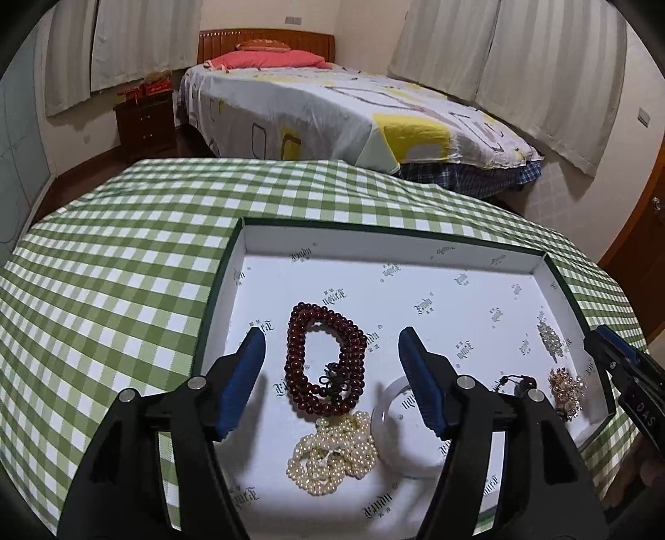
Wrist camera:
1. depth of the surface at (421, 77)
139.7 centimetres
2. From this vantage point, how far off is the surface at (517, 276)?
23.8 centimetres
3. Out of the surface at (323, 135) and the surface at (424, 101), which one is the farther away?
The surface at (424, 101)
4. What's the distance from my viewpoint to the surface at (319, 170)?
33.5 centimetres
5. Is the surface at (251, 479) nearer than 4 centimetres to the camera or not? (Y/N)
N
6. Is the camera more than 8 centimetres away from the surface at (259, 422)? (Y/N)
Y
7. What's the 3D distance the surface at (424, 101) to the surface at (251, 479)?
107.2 centimetres
